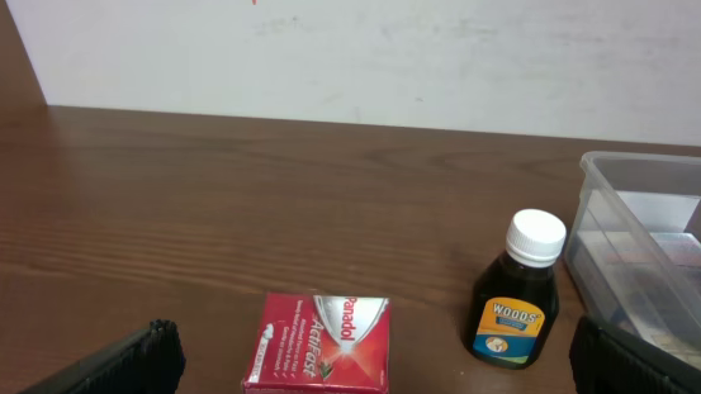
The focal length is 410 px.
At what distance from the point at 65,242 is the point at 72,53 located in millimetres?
377

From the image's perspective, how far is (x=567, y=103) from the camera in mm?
570

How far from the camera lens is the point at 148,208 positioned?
0.436 metres

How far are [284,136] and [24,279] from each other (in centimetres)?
33.3

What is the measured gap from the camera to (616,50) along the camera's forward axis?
524 mm

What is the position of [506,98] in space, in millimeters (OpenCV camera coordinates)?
(223, -141, 577)

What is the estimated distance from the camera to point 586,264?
32.8 cm

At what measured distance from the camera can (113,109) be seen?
66.2 cm

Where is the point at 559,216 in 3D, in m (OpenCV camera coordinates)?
(0.223, 0.020, 0.428)

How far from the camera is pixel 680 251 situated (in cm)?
33.2

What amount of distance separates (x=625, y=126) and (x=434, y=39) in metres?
0.309

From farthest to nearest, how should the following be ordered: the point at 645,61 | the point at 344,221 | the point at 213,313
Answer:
the point at 645,61, the point at 344,221, the point at 213,313

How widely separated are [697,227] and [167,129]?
628 millimetres

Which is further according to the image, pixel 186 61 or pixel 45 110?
pixel 45 110

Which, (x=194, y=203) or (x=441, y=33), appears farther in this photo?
(x=441, y=33)

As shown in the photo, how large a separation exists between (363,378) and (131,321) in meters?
0.186

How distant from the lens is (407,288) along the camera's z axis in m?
0.340

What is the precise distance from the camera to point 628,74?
539 millimetres

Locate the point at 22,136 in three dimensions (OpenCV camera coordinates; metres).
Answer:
(-0.448, -0.083, 0.574)

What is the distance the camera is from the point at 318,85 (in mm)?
601

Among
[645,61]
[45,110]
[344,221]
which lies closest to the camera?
[344,221]

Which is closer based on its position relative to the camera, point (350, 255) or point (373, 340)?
point (373, 340)

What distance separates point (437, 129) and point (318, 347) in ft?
1.418
